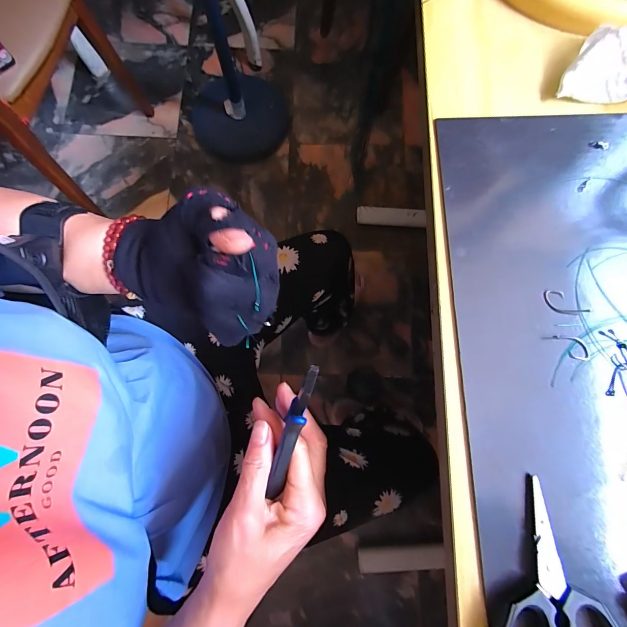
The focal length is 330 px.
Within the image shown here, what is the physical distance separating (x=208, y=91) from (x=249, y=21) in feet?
0.849

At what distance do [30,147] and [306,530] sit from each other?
979 mm

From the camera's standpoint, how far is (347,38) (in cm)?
116.3

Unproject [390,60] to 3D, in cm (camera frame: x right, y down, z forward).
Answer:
(26.0, -85.2, 110.1)

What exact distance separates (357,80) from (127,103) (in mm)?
843

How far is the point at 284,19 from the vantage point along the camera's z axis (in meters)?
1.218

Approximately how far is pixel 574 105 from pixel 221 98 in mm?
1222

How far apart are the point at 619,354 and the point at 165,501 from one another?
381 mm

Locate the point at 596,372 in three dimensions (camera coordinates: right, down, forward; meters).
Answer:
(0.166, 0.034, 0.191)

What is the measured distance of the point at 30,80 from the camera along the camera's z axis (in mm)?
718

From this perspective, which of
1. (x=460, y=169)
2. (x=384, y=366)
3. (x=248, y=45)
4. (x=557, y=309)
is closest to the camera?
(x=557, y=309)

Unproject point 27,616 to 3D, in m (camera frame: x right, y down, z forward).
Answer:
(-0.144, 0.152, 0.164)

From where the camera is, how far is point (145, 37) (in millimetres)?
1248

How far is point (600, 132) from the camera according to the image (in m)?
0.221

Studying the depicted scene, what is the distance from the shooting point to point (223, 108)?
44.81 inches

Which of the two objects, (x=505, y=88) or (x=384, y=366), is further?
(x=384, y=366)

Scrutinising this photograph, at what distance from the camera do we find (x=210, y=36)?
4.094ft

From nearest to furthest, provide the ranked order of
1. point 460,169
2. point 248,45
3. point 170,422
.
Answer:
point 460,169 < point 170,422 < point 248,45

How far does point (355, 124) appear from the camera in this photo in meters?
1.140

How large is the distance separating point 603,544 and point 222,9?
1771 millimetres

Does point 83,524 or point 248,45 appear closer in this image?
point 83,524

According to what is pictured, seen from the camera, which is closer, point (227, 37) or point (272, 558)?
point (272, 558)

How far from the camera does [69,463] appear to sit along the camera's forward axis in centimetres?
22.9
